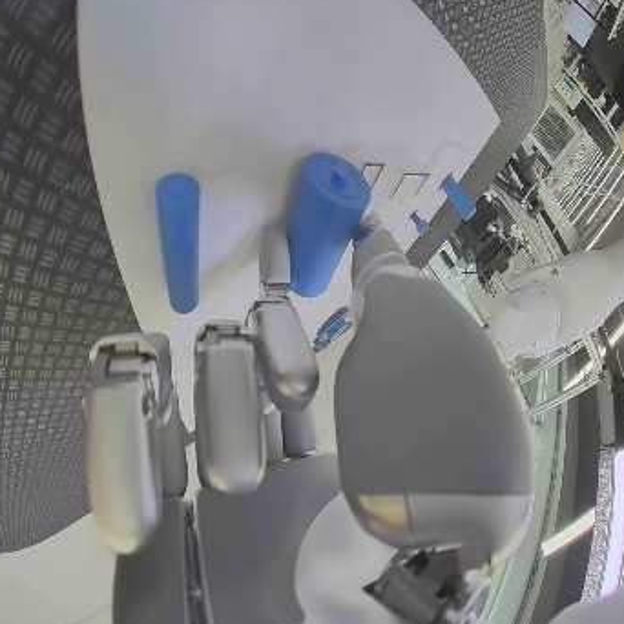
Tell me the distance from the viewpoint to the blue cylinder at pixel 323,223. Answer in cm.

10.7 cm

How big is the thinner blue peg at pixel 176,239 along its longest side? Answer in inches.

1.9 in

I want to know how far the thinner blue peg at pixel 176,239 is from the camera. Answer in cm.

7.1 cm

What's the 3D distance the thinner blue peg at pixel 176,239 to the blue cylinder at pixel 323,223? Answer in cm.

6.1 cm

